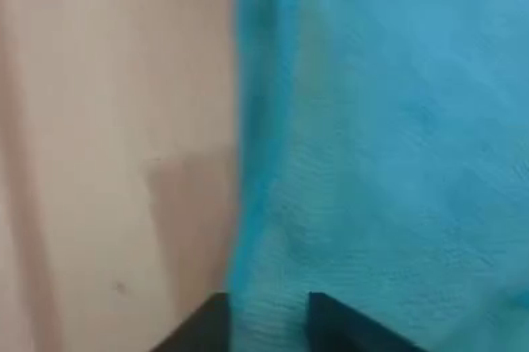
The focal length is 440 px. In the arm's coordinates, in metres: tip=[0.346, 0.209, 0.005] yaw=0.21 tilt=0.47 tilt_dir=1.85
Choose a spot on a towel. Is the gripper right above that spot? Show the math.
Towel: pixel (448, 107)
Going straight down, the gripper lands at: (266, 304)
Error right in the picture ≈ 0.054 m
Error up in the picture ≈ 0.057 m
Picture right, in the arm's axes = (cos(yaw), sin(yaw)) = (cos(0.21), sin(0.21)) = (0.978, 0.208)
Picture up, in the arm's axes = (-sin(yaw), cos(yaw)) = (-0.208, 0.978)
Move = error right * picture right + error up * picture up = 0.054 * (0.978, 0.208) + 0.057 * (-0.208, 0.978) = (0.041, 0.067) m
Goal = tip + move = (0.346, 0.209) + (0.041, 0.067) = (0.387, 0.276) m
Length of the move = sqrt(0.041^2 + 0.067^2) = 0.079 m
Lined up (within 0.02 m)? 0.079 >= 0.02, so no
